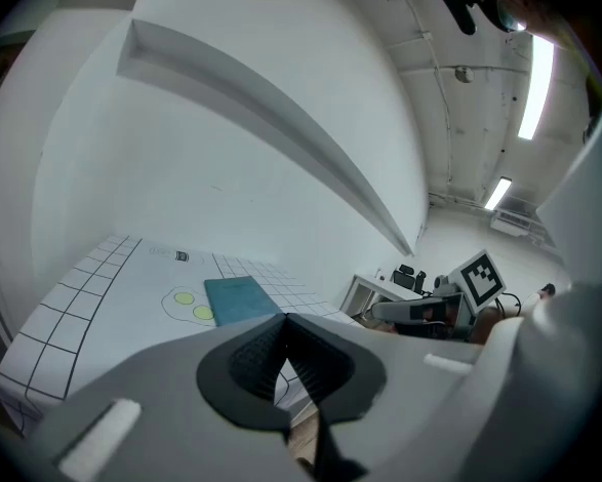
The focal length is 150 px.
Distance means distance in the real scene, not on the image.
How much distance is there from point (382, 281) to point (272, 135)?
200.9cm

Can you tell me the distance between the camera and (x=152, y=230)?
44.3 centimetres

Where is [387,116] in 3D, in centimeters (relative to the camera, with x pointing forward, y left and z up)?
(99.0, -72.6, 101.8)

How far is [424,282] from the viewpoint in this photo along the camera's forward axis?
3.760m

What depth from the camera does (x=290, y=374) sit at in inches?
8.68

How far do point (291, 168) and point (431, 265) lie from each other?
4.923 meters

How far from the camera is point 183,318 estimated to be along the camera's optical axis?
0.234 metres

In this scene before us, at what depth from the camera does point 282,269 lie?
2.783 ft

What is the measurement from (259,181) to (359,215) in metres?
1.029

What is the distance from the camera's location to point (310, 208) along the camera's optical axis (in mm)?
962

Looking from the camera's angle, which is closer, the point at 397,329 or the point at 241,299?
the point at 397,329

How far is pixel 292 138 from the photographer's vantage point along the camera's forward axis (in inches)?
28.85

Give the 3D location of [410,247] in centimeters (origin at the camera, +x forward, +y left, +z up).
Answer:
(295.8, -233.9, -14.1)

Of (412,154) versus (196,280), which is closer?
(196,280)

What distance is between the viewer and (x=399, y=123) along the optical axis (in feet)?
3.844

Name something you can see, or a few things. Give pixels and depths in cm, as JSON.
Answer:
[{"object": "notebook", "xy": [236, 297], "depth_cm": 35.8}]

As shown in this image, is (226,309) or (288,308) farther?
(288,308)

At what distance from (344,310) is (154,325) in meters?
1.910
